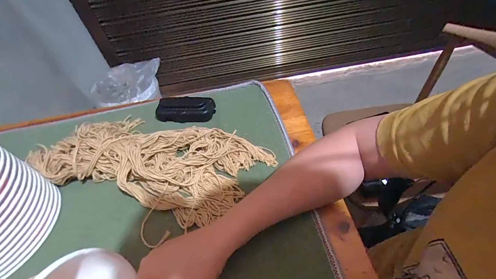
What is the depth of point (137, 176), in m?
0.33
